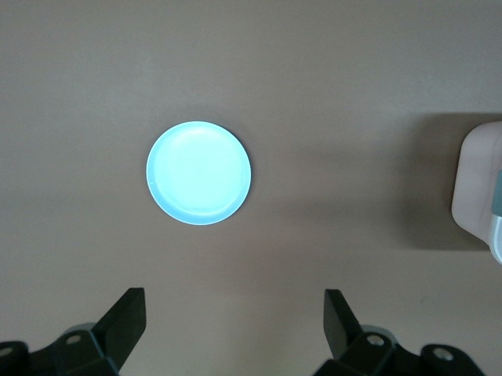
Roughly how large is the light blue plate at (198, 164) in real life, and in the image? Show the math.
True size: about 18.5 cm
Opposite edges: (198, 121), (198, 224)
Size in the image = 224 - 121 = 103 px
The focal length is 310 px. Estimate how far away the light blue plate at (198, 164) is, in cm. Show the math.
Distance = focal length * true size / size in the image = 310 * 18.5 / 103 = 55.7 cm
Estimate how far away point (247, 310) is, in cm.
61.8
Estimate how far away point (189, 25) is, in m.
0.504
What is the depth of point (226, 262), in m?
0.595
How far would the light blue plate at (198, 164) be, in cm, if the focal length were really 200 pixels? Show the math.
Distance = focal length * true size / size in the image = 200 * 18.5 / 103 = 35.9 cm
